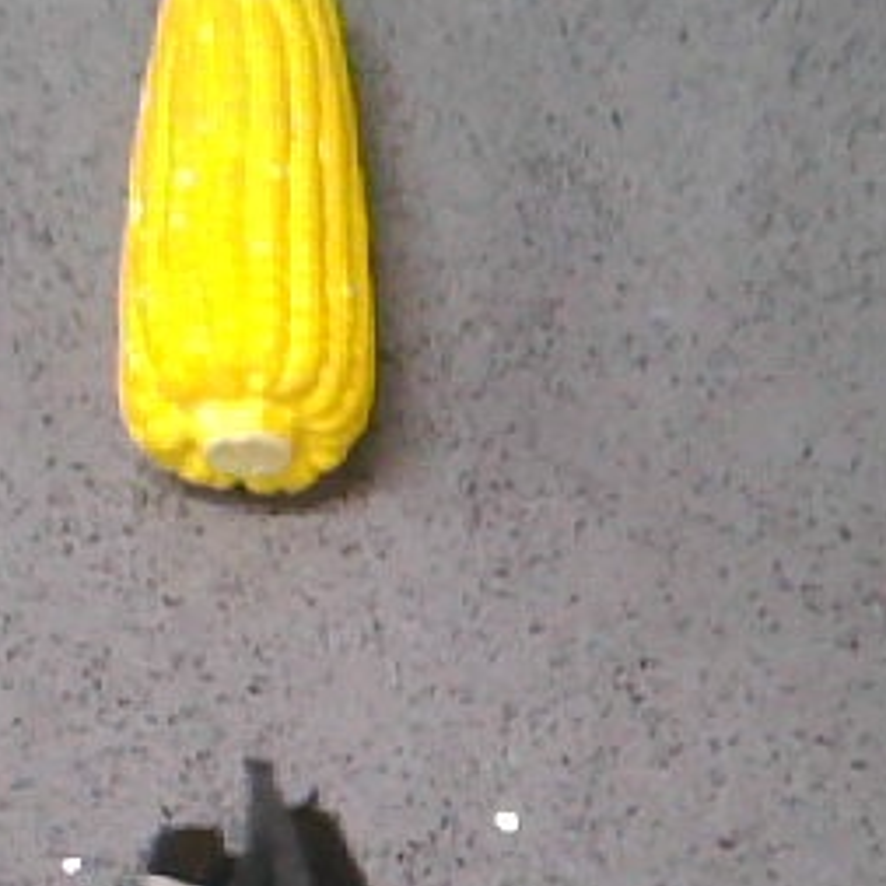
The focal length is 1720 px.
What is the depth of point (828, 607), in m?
0.335
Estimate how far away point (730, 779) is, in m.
0.313
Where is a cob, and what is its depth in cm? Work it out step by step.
Location: (246, 295)
Opposite edges: (131, 189), (362, 189)
Apparent size = 362 - 131 = 231 px
True size ≈ 4.8 cm
Depth = focal length × true size / apparent size = 1720 × 4.8 / 231 = 35.7 cm
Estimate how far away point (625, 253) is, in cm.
39.5
